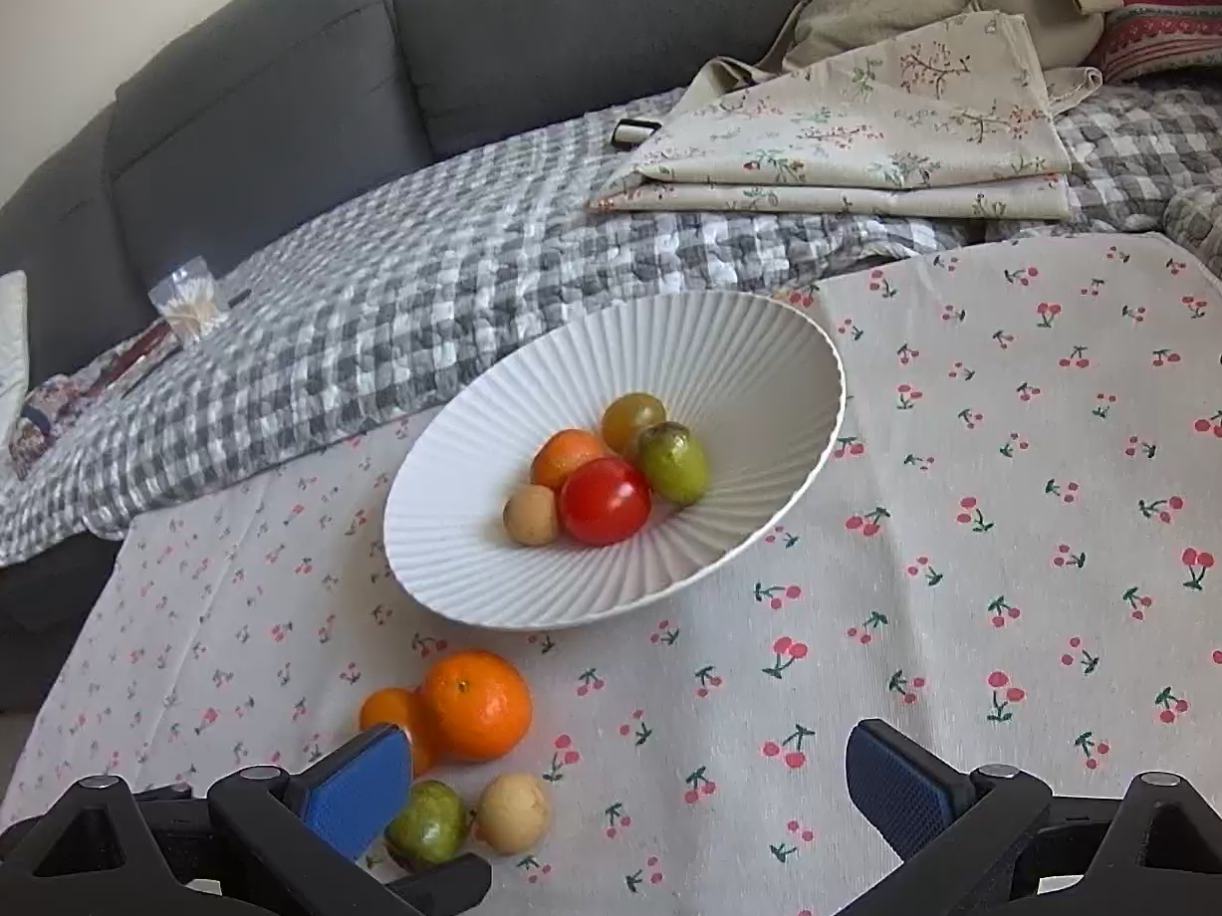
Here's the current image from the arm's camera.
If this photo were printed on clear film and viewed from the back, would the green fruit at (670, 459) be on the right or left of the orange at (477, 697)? left
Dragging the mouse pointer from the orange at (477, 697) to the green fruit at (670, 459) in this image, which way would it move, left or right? right
